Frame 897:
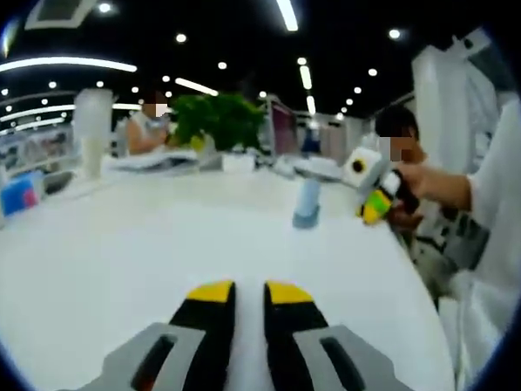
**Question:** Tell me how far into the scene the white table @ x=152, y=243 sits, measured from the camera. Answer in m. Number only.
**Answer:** 0.158

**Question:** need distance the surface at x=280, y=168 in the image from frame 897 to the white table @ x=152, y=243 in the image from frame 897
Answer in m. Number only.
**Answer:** 0.444

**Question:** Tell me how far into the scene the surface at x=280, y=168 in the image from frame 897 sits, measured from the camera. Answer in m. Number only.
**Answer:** 0.549

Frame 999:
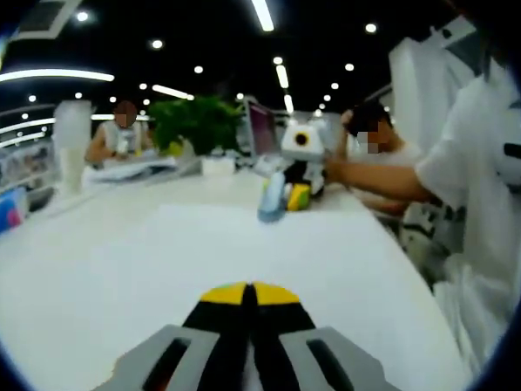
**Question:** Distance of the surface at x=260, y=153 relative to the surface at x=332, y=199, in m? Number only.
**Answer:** 0.416

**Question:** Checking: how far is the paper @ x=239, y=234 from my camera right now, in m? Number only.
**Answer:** 0.201

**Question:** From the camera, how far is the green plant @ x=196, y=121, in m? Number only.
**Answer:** 0.497

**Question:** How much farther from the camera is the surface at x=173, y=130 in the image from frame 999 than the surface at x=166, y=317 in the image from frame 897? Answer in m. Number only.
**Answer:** 0.411

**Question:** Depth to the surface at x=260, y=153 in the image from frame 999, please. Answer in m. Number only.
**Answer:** 0.692

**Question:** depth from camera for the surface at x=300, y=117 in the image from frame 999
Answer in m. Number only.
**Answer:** 5.526

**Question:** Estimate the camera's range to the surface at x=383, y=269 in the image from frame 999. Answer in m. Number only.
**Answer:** 0.132

